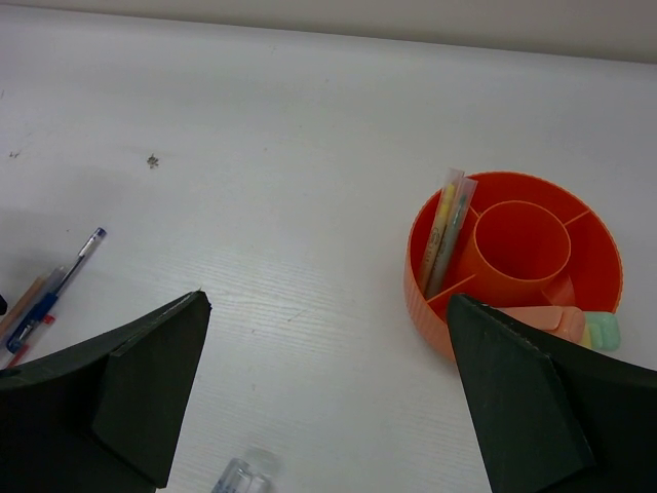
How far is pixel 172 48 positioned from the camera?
0.59 m

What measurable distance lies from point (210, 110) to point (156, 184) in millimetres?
124

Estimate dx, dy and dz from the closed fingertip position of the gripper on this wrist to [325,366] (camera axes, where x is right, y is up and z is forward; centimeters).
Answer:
(0.1, -8.6, 20.6)

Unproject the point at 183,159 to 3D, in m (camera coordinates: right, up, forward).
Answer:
(-0.170, 0.103, 0.486)

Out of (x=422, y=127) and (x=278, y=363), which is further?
(x=422, y=127)

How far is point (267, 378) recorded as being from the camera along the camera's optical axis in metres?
0.35

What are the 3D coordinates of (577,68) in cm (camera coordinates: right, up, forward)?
(30.8, 21.5, 48.7)

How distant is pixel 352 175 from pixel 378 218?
63mm

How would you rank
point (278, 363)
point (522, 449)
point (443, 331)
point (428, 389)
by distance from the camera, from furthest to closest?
1. point (278, 363)
2. point (428, 389)
3. point (443, 331)
4. point (522, 449)

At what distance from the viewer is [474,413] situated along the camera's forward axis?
0.394 feet

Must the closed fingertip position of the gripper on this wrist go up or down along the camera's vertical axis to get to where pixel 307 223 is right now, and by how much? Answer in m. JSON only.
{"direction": "up", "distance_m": 0.043}

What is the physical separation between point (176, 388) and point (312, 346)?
0.824ft

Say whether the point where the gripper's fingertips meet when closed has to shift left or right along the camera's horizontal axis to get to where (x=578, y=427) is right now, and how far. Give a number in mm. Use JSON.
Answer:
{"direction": "right", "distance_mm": 45}

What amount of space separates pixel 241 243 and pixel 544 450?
0.37m

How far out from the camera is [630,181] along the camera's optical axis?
1.339 ft

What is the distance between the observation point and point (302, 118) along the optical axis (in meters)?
0.50

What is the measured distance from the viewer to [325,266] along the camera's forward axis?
0.40 m

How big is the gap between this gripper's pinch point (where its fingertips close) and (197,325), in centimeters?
4.6

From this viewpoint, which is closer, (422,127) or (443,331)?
(443,331)

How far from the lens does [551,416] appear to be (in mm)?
79

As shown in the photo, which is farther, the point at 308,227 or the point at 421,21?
the point at 421,21

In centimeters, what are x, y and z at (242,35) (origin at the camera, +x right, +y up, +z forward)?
(-11.9, 30.5, 58.4)

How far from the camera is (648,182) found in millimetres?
405

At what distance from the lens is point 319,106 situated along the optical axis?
502 millimetres

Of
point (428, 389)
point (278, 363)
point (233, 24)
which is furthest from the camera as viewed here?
point (233, 24)

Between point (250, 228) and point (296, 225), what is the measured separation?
4.8 cm
